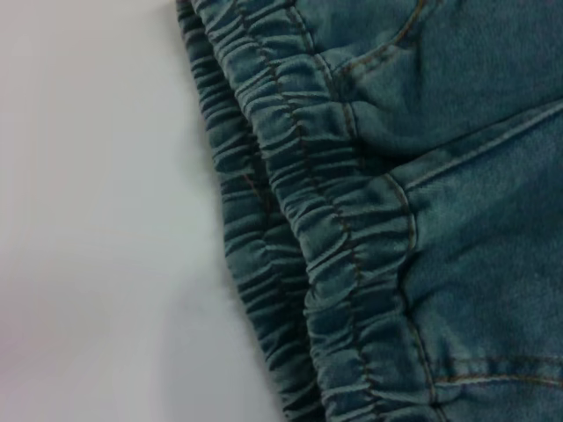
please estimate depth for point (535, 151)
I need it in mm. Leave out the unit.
214
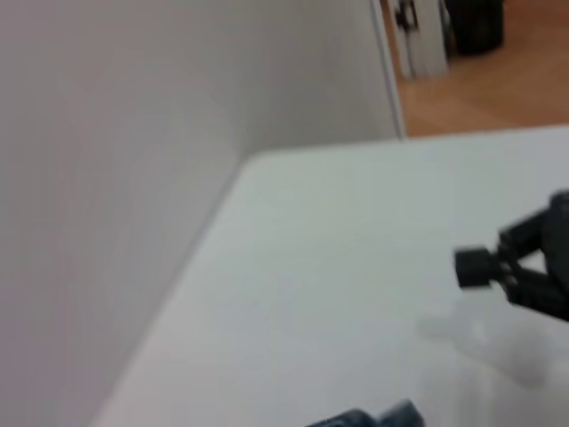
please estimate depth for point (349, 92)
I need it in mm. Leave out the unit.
996
